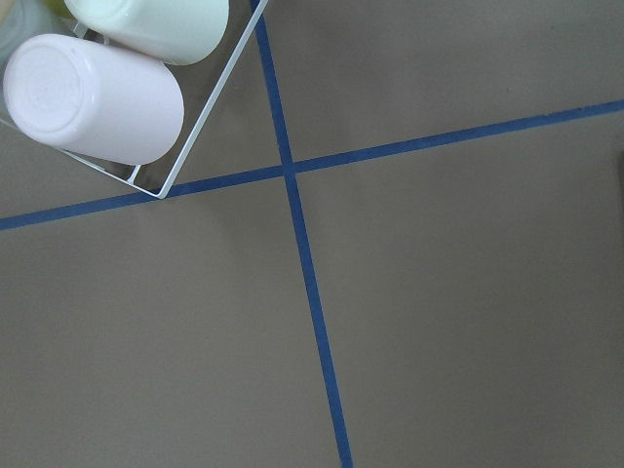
The distance from the camera to pixel (275, 391) comes out to 38.7 cm.
Measured from the camera, pixel (15, 175) is 39.3 cm away.
Along the camera's viewing axis, pixel (162, 269) is 39.1 cm out.
From where the picture was taken, pixel (198, 409) is about 38.5 cm away.
The estimated depth of pixel (118, 397) from the camera is 38.4 cm.
Along the camera's viewing axis, pixel (367, 228) is 39.6 cm out.
The camera sees pixel (434, 220) at a depth of 39.7 cm.
